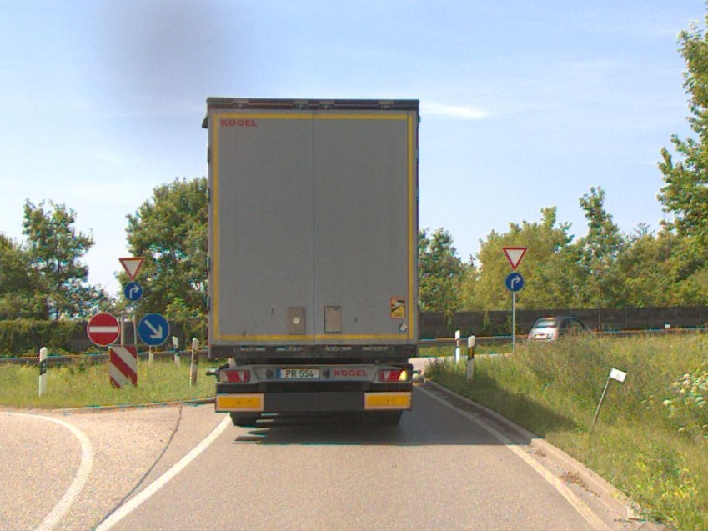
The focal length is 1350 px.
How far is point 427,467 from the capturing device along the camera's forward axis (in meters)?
14.3

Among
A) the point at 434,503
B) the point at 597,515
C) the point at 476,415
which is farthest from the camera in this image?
the point at 476,415

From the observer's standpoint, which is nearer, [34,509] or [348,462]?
[34,509]

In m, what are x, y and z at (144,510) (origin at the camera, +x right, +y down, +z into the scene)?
(-1.67, 1.87, 10.79)

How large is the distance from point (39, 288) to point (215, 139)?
5348cm

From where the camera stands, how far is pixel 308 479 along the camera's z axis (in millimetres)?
12822

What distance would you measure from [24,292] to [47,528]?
5948cm

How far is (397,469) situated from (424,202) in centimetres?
369

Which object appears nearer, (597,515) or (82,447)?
(597,515)

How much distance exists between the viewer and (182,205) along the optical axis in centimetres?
6997

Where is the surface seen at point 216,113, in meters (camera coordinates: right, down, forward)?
(-1.63, -1.71, 16.18)

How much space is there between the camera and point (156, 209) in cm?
7164

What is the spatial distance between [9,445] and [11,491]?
16.2ft

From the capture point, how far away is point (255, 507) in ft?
35.9

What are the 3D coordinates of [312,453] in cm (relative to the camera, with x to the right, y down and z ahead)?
(-48, 205, 1540)

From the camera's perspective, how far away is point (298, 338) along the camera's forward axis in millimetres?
15949

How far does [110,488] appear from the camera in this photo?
12398 millimetres

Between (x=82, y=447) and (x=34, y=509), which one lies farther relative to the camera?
(x=82, y=447)

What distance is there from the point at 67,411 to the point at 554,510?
46.3 ft

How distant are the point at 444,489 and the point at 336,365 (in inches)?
298

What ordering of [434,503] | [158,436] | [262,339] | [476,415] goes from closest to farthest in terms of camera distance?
1. [434,503]
2. [262,339]
3. [158,436]
4. [476,415]

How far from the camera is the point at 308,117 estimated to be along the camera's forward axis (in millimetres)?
16092

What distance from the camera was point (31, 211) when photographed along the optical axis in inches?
2650
